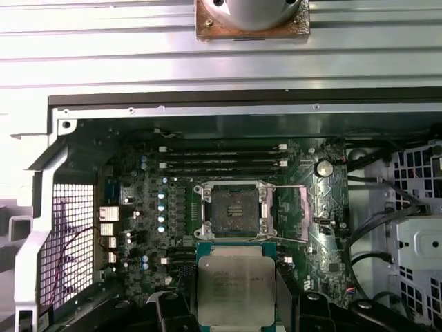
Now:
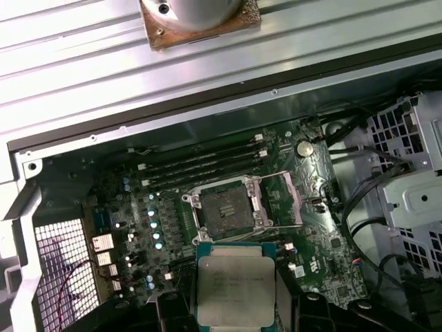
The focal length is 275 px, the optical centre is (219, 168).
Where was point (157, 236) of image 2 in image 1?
[162, 219]
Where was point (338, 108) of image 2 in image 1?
[367, 136]
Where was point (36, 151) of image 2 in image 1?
[73, 111]
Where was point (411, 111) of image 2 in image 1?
[441, 155]
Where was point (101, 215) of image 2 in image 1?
[113, 187]
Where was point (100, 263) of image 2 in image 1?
[102, 233]
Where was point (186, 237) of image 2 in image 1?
[189, 227]
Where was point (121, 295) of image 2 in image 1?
[114, 269]
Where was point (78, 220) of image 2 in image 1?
[91, 187]
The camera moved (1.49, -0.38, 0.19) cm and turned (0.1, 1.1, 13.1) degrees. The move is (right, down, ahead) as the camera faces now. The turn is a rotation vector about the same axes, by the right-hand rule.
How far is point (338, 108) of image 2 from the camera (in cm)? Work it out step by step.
Match in image 1: (367, 136)
Lens distortion: small
Corrected for the turn = (367, 136) rotated by (-0.1, -1.1, -13.1) degrees = (349, 105)
Shift in x = 349 - 338 = 11 px
Pixels from centre = 349 - 219 = 130 px
Depth = (focal length * move right - pixels from centre * move ahead) / shift = (275 * 1.49 - 130 * 0.19) / 11 = (409.75 - 24.7) / 11 = 385.05 / 11 = 35.0 cm
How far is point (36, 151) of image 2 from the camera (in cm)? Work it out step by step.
Match in image 1: (73, 111)
Lens distortion: small
Corrected for the turn = (73, 111) rotated by (-0.1, -1.1, -13.1) degrees = (57, 146)
Shift in x = 57 - 36 = 21 px
Pixels from centre = 57 - 219 = -162 px
Depth = (focal length * move right - pixels from centre * move ahead) / shift = (275 * 1.49 - (-162) * 0.19) / 21 = (409.75 - (-30.78)) / 21 = 440.53 / 21 = 21.0 cm
